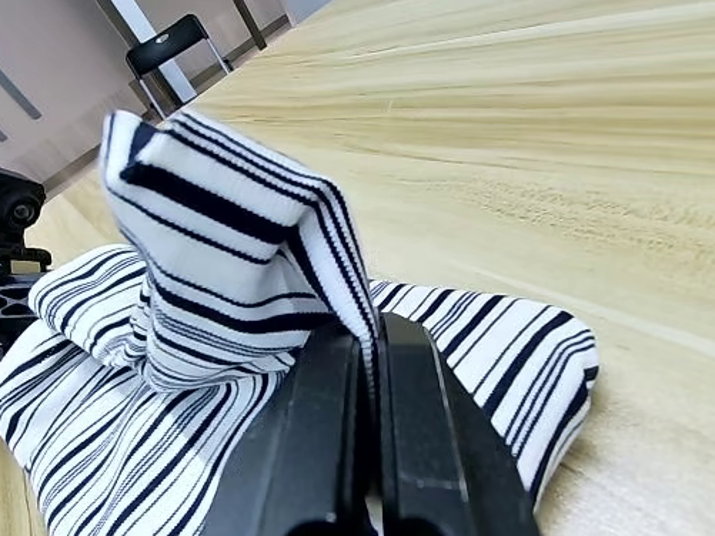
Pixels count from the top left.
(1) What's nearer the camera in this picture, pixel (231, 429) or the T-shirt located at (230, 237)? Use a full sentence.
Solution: Looking at pixel (231, 429) and the T-shirt located at (230, 237), the camera sits closer to the T-shirt located at (230, 237).
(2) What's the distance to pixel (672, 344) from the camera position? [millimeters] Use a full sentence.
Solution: By my estimate, pixel (672, 344) is 110 mm from the camera.
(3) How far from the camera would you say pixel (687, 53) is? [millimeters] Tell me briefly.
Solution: From the lens, pixel (687, 53) is about 205 mm away.
